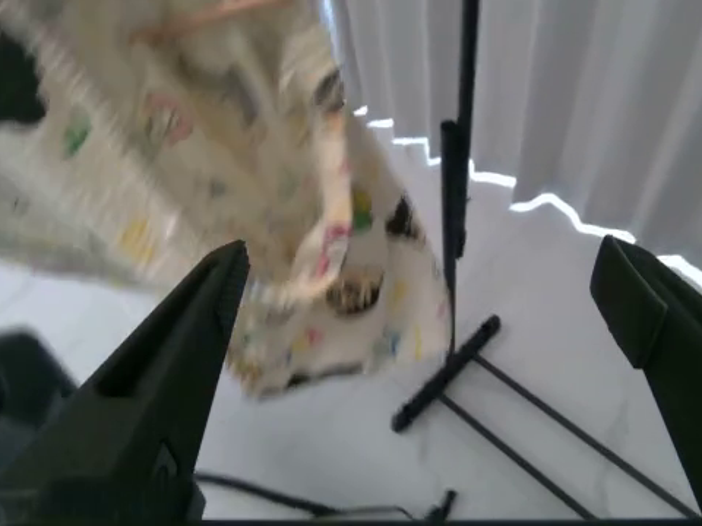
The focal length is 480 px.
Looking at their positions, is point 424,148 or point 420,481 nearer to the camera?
point 420,481

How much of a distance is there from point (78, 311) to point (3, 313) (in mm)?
299

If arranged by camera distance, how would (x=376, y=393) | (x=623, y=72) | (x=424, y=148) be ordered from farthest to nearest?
(x=424, y=148) → (x=376, y=393) → (x=623, y=72)

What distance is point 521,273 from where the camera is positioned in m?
1.26

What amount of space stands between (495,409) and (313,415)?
43.1 centimetres

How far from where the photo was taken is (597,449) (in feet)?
3.25

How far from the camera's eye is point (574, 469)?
98.0 cm

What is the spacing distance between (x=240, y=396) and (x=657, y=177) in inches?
43.37

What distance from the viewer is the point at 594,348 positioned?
1108 mm

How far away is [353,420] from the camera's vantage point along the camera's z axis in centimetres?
112.3

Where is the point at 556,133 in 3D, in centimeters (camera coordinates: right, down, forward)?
(50.5, -31.9, 112.1)

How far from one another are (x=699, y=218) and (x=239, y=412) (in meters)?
1.15

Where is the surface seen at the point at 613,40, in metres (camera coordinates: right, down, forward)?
(0.516, -0.439, 0.883)

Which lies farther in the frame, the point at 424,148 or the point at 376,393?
the point at 424,148

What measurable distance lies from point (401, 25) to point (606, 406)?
1.10 m

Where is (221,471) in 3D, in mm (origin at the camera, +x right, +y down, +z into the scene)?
(-299, 484, 1118)

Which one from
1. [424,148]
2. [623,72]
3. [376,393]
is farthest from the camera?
[424,148]

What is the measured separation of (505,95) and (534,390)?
0.73 meters

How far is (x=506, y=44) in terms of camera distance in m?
1.08

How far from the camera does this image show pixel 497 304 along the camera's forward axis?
48.37 inches

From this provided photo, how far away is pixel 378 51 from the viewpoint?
55.87 inches

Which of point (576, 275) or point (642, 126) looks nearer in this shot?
point (642, 126)

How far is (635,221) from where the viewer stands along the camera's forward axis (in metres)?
1.08
